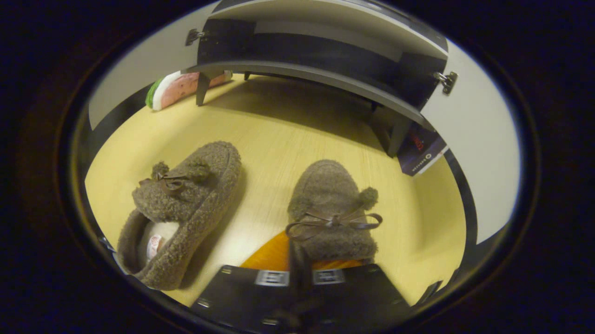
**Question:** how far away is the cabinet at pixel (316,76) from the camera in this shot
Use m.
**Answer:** 0.187 meters.

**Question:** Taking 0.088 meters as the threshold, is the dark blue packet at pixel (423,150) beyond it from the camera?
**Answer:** Yes.

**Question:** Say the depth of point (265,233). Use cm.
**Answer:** 14.8 centimeters.

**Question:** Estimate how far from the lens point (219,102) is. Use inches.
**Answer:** 11.7 inches.

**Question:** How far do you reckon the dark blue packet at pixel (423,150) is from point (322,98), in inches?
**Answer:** 13.3 inches.

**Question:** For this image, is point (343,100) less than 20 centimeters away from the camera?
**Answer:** No.

